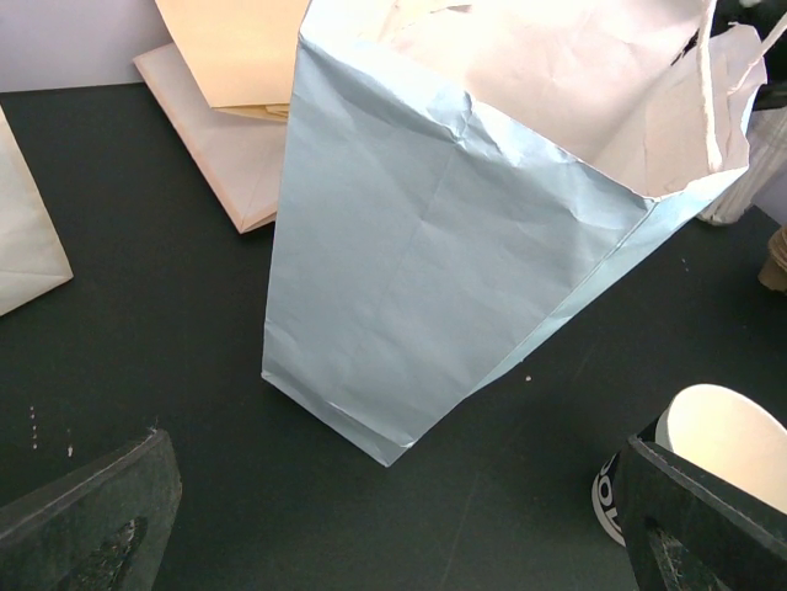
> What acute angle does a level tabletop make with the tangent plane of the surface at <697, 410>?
approx. 47°
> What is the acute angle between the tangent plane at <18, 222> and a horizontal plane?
approx. 90°
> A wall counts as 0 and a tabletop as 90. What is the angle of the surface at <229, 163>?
approx. 71°
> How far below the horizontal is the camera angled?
approx. 50°
